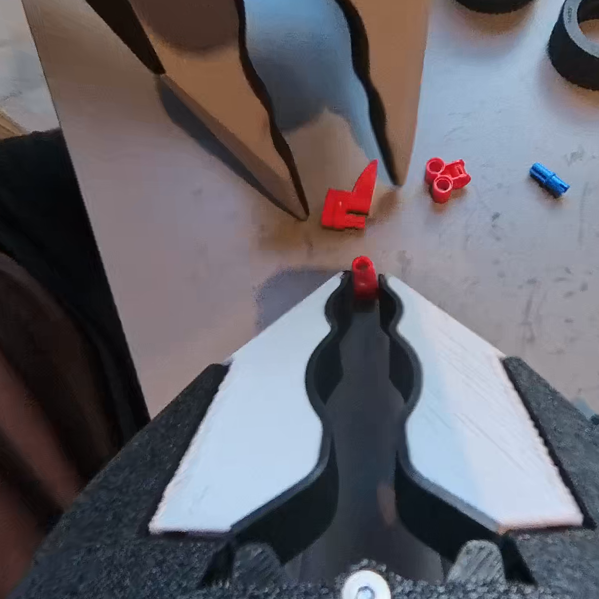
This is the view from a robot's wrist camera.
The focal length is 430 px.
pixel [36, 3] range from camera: 22.9 cm.
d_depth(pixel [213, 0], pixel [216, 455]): 3.9 cm.
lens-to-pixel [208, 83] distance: 12.6 cm.
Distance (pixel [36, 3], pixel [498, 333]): 25.3 cm.
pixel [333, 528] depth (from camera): 13.6 cm.
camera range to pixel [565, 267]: 14.4 cm.
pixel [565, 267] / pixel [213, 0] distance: 13.5 cm.
